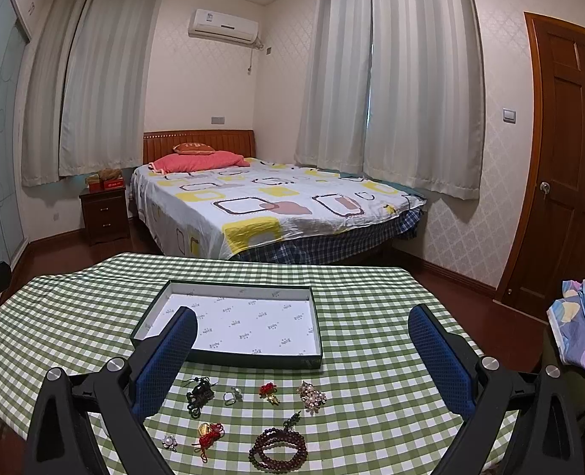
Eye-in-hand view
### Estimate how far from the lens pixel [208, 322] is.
0.47 m

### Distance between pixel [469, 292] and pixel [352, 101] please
1.68 m

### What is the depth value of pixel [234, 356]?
0.36 m

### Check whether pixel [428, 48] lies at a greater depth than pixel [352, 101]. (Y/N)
N

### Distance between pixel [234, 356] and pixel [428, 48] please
2.00 m

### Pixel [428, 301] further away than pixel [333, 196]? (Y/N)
N

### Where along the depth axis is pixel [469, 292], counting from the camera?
1.46 m

